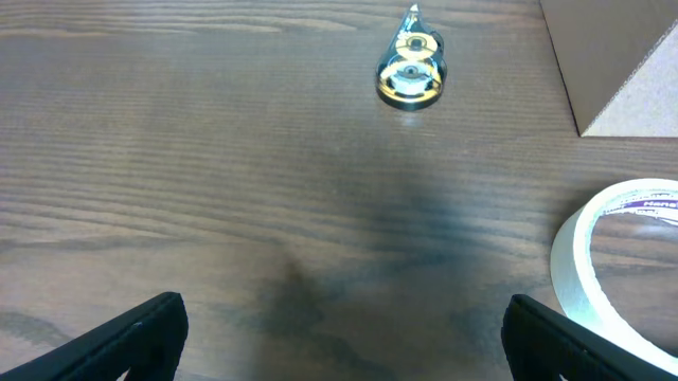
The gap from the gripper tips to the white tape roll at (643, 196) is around 167 millimeters.
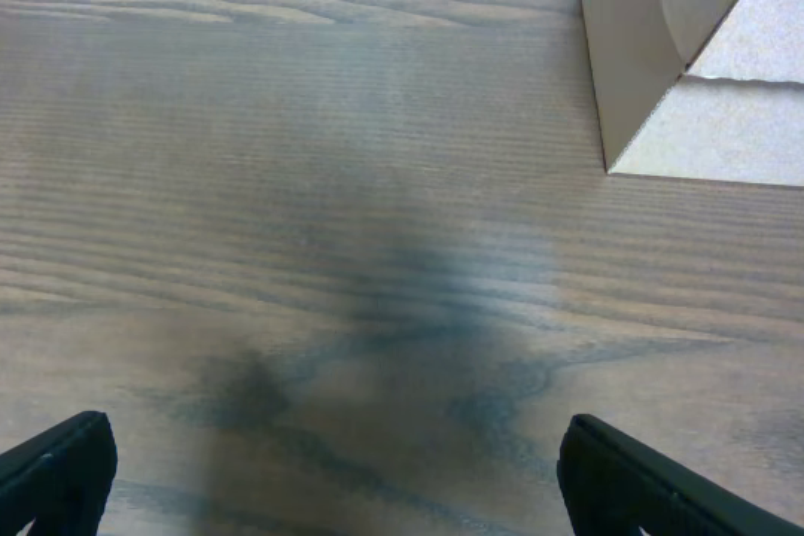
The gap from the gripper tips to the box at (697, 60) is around 178 millimeters.
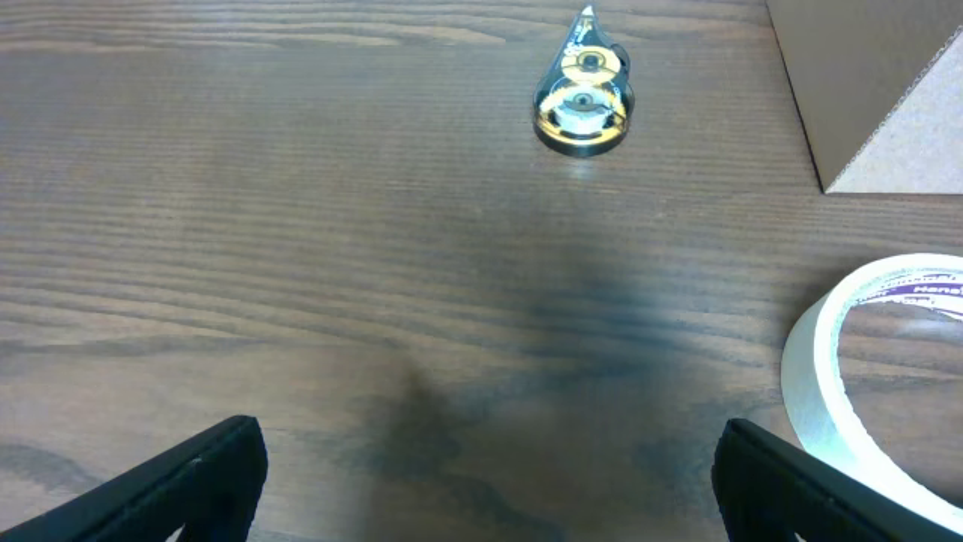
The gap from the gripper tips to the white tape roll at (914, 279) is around 168 millimeters.
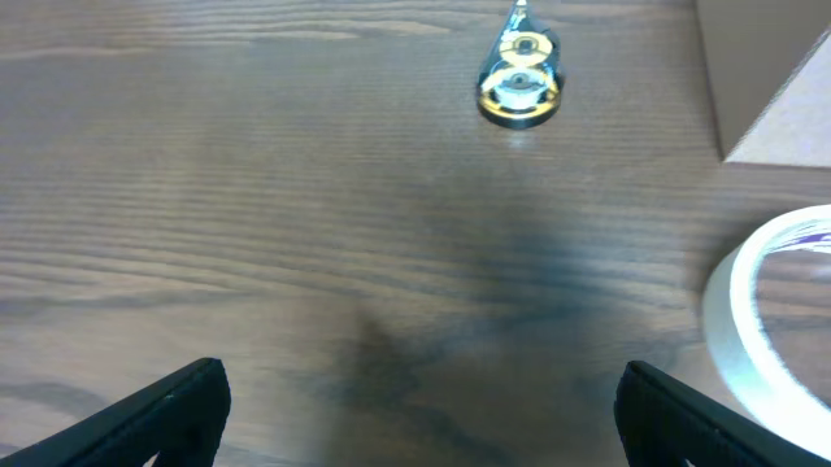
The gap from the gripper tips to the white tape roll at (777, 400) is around 123 millimeters.
